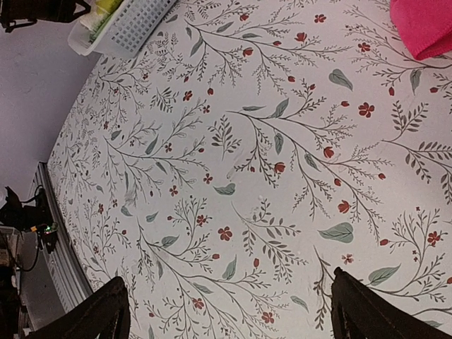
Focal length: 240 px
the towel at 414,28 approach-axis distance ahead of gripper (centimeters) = 14
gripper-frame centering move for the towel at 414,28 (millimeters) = 190 to the right and 145 up
